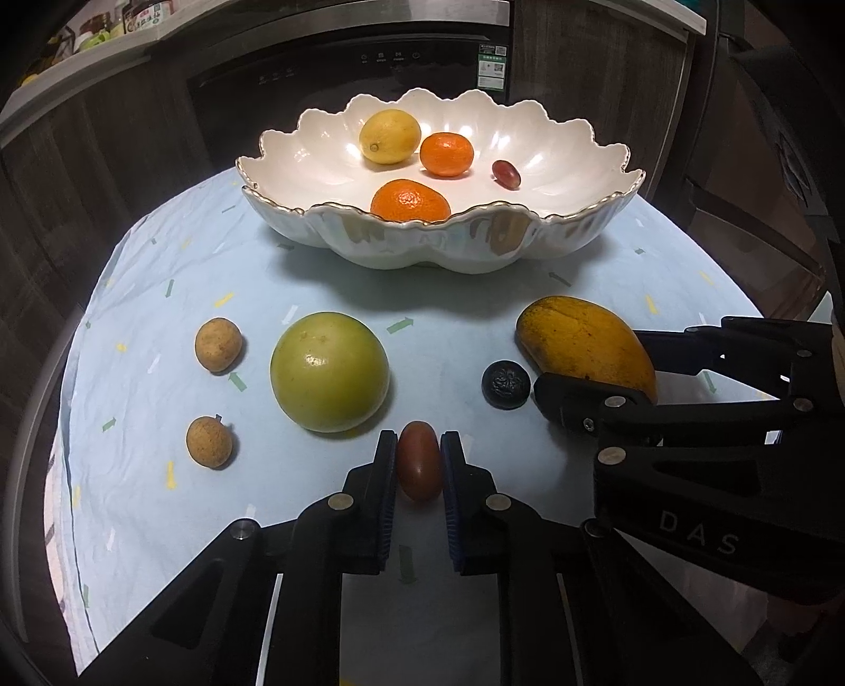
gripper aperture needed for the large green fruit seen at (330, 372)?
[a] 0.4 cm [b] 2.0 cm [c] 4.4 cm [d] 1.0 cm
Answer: [c] 4.4 cm
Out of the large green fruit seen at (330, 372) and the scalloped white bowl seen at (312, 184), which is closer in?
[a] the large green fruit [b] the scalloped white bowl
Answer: [a] the large green fruit
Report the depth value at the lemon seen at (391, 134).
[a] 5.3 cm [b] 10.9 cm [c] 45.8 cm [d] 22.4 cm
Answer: [d] 22.4 cm
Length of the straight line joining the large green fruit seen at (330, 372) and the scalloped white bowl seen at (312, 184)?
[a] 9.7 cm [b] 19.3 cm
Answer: [b] 19.3 cm
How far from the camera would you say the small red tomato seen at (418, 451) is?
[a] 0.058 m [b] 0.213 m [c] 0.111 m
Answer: [c] 0.111 m
